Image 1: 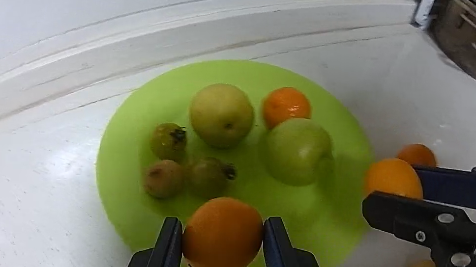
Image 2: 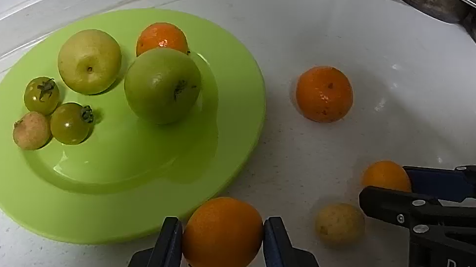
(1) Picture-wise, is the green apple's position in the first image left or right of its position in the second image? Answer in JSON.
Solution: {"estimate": "right"}
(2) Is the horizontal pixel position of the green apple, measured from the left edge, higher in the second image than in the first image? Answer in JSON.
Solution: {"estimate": "no"}
